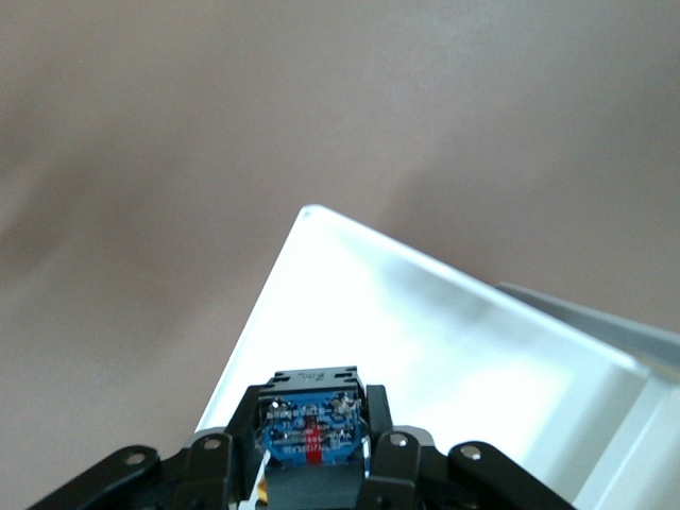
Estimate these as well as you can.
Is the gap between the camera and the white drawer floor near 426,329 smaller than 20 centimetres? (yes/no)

No.

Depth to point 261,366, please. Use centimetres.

34.4 centimetres.

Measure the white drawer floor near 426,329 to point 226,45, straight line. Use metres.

0.318 metres.

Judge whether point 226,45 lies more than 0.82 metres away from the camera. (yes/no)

No.

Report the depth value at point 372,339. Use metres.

0.348 metres.

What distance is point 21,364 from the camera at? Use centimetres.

41.2 centimetres.

